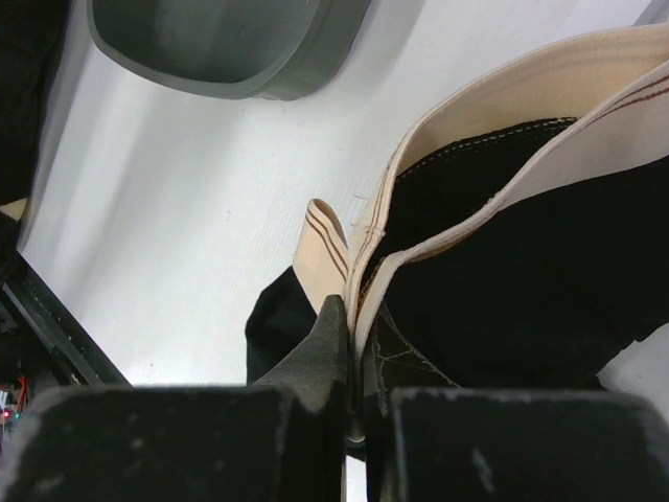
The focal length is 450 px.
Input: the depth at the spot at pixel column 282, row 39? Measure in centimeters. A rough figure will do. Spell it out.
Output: thirty-four centimetres
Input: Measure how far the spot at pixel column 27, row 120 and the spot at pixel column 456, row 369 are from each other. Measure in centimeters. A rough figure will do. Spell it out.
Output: fifty-four centimetres
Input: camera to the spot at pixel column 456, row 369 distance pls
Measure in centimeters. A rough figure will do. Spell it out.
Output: twenty-two centimetres
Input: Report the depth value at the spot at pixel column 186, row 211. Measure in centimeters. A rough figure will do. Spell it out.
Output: thirty-nine centimetres
